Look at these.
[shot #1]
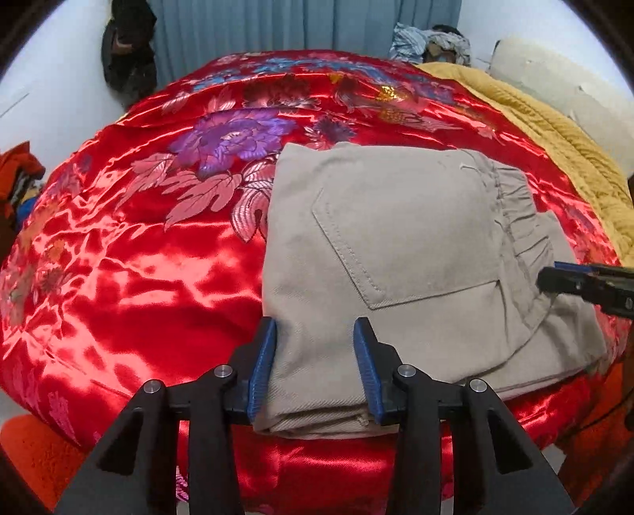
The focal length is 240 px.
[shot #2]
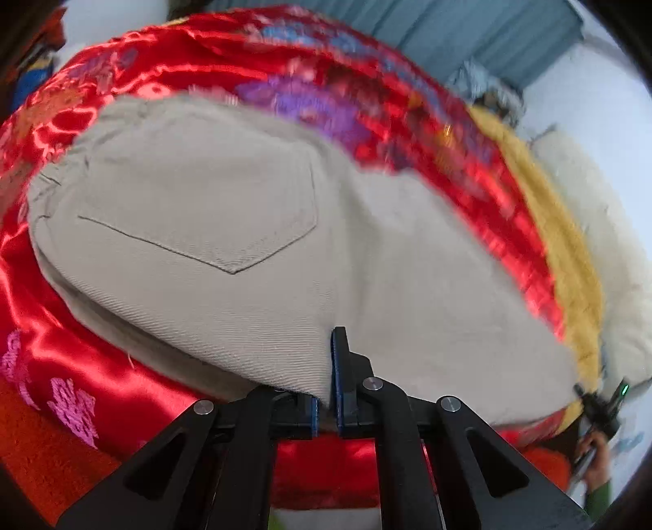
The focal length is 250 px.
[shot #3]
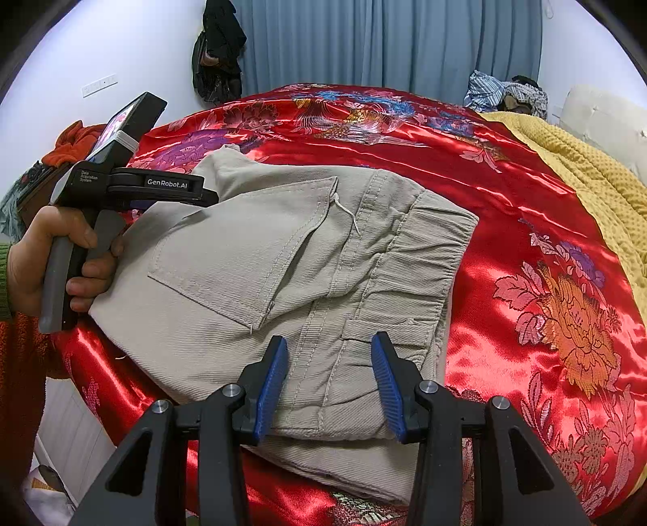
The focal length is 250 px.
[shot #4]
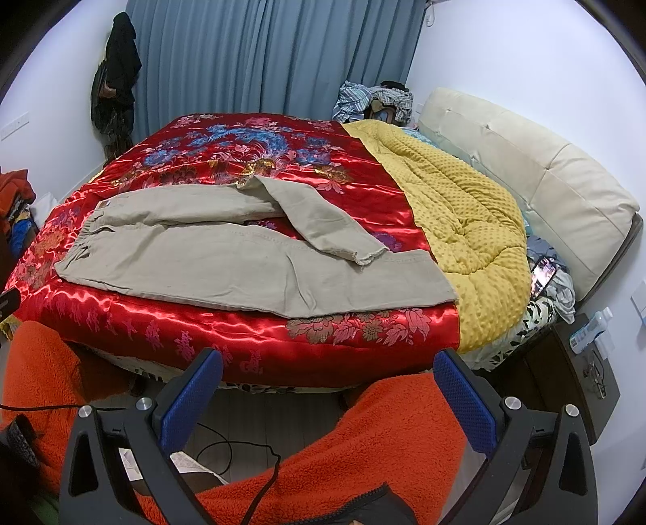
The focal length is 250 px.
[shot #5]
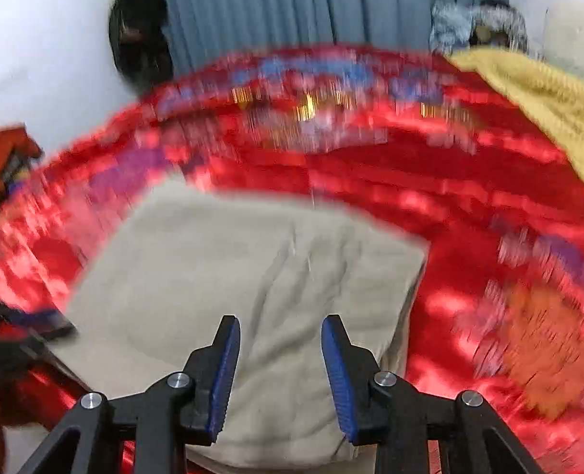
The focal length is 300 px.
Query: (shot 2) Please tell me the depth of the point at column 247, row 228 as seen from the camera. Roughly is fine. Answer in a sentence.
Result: As far as I can tell, the point at column 247, row 228 is 135 millimetres from the camera.
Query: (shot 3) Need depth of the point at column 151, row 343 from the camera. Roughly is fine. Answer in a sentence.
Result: The estimated depth of the point at column 151, row 343 from the camera is 118 millimetres.
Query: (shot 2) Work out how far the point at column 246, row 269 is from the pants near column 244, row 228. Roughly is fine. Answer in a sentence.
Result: The point at column 246, row 269 and the pants near column 244, row 228 are 27 millimetres apart.
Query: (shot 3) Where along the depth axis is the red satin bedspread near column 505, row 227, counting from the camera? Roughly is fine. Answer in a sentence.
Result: From the lens, the red satin bedspread near column 505, row 227 is about 212 millimetres away.
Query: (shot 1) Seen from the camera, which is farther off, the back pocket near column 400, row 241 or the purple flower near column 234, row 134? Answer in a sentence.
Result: Between the purple flower near column 234, row 134 and the back pocket near column 400, row 241, the one that lies farther from the camera is the purple flower.
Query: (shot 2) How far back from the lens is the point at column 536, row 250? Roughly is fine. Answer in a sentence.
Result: From the lens, the point at column 536, row 250 is about 543 millimetres away.
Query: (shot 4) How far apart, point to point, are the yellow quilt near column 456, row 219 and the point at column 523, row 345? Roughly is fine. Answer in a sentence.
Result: Measured point to point, the yellow quilt near column 456, row 219 and the point at column 523, row 345 are 477 millimetres apart.
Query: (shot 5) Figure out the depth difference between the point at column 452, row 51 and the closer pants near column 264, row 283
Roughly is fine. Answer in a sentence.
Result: The distance from the camera to the point at column 452, row 51 minus the distance to the pants near column 264, row 283 comes out to 1334 millimetres.
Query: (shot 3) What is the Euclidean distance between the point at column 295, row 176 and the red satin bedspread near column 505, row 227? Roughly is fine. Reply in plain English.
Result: Straight-line distance, the point at column 295, row 176 to the red satin bedspread near column 505, row 227: 219 millimetres.
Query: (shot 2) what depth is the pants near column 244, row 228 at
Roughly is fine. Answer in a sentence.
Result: The picture puts the pants near column 244, row 228 at a depth of 134 millimetres.
